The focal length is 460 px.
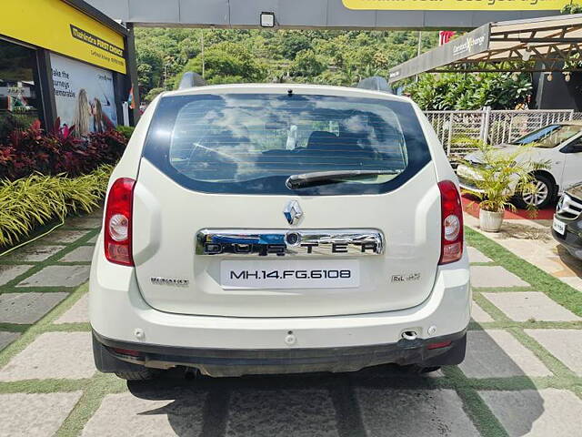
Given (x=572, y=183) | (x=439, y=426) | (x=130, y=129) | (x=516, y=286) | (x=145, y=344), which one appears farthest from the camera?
(x=130, y=129)

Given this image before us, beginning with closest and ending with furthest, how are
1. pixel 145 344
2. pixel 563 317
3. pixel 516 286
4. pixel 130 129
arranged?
pixel 145 344
pixel 563 317
pixel 516 286
pixel 130 129

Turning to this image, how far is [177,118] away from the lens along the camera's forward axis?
2.14 meters

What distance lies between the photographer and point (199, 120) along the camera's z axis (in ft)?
7.06

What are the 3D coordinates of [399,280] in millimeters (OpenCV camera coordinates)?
(476, 273, 2000)

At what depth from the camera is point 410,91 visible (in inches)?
880

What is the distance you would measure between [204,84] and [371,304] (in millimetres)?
1930

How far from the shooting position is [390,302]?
6.59 feet

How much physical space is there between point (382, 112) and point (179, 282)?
1271mm

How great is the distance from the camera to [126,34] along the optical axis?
13.0m

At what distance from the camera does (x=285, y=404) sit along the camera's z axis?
2479 mm

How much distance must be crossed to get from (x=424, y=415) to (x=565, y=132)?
7.18 m

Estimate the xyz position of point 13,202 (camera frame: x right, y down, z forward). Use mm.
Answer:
(-3444, -197, 5660)

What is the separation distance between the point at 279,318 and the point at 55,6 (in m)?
9.26

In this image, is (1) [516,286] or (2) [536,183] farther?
(2) [536,183]

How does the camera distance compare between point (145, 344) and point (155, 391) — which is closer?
point (145, 344)

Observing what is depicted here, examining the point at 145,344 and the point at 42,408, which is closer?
the point at 145,344

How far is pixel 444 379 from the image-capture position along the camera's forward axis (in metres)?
2.74

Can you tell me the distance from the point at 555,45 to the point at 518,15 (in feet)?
13.7

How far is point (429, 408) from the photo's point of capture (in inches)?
97.0

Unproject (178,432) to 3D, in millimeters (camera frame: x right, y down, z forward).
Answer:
(-552, 1052, 2244)

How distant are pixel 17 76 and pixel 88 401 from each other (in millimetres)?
7320

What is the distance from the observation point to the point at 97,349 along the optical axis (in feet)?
7.07
